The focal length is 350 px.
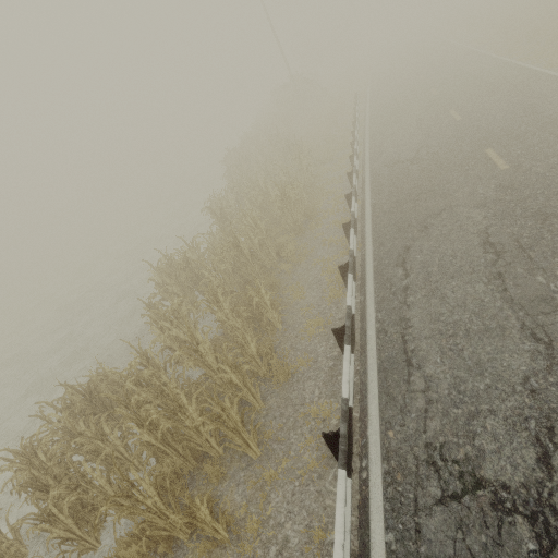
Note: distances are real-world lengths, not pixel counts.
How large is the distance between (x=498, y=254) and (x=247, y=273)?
6.30m

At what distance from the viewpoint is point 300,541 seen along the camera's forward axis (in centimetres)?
436

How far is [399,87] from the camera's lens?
24.8 meters

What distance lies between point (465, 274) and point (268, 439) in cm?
482

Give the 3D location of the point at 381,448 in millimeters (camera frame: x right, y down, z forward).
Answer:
(1422, 2355, 4767)

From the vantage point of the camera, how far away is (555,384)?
4462mm

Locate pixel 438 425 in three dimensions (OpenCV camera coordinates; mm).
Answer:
(2145, 1981, 4669)

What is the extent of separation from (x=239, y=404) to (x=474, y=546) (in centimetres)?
433

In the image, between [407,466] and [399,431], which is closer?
[407,466]

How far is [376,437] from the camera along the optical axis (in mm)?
4934

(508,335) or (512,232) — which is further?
(512,232)

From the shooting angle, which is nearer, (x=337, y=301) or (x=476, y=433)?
(x=476, y=433)

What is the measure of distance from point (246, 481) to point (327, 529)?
1523 millimetres

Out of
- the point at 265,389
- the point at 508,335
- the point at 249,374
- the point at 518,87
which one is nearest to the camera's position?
the point at 508,335

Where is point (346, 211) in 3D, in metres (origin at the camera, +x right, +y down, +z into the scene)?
(2.30, -2.29, 12.25)

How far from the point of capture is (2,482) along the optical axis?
27.6ft

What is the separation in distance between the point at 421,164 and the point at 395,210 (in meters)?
3.09

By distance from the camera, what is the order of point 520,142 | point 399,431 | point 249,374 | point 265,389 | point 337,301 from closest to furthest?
point 399,431 → point 265,389 → point 249,374 → point 337,301 → point 520,142
